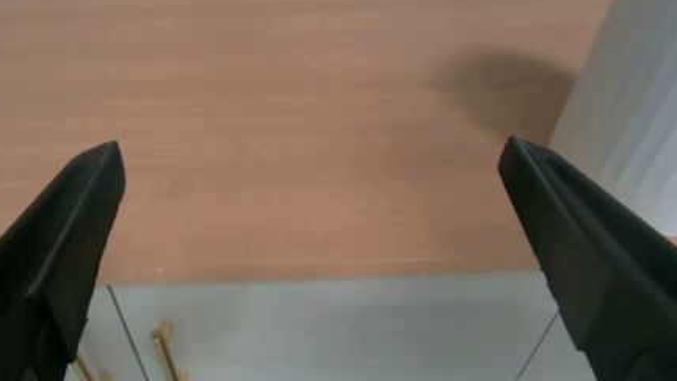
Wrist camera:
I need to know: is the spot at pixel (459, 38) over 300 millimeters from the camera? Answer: Yes
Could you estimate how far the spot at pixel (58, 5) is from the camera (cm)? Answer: Approx. 70.5 centimeters
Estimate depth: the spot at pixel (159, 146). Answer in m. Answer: Approx. 0.481 meters
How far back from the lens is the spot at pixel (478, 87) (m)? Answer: Approx. 0.592 meters
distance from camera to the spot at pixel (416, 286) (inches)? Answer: Approx. 17.0 inches
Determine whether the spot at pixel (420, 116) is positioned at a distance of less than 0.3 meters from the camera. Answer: No
